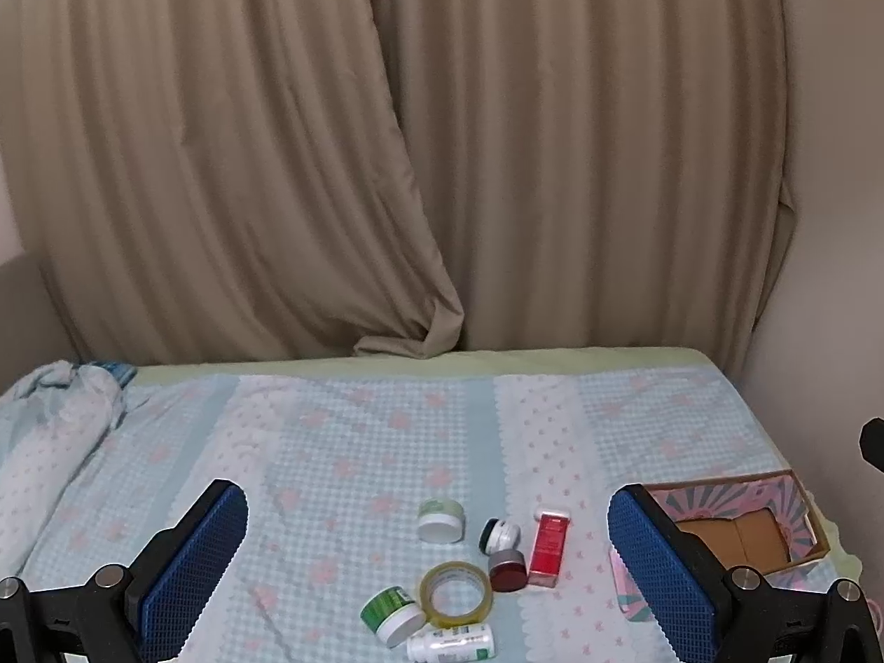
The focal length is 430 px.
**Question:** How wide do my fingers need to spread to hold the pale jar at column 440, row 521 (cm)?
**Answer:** ~7.0 cm

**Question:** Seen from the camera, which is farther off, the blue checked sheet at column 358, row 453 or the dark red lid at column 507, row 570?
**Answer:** the blue checked sheet

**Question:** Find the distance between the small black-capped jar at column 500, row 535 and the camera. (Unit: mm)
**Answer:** ~551 mm

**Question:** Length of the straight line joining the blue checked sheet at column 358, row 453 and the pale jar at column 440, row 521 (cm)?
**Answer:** ~22.5 cm

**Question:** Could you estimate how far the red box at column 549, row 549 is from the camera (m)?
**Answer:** ~0.536 m

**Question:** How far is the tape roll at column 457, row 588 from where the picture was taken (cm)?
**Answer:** ~52.5 cm

